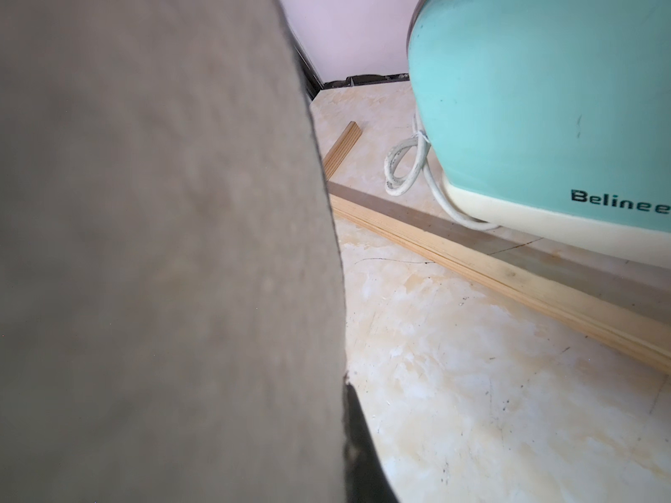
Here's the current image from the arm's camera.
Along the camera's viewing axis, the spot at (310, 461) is 6.1 centimeters out.
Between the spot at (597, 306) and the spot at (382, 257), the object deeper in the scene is the spot at (382, 257).
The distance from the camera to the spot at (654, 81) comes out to 11.6 centimeters.
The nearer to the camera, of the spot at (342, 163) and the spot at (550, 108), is the spot at (550, 108).
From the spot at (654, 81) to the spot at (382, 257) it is 23.2 centimeters.
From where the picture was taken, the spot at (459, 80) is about 17.0 centimeters away.
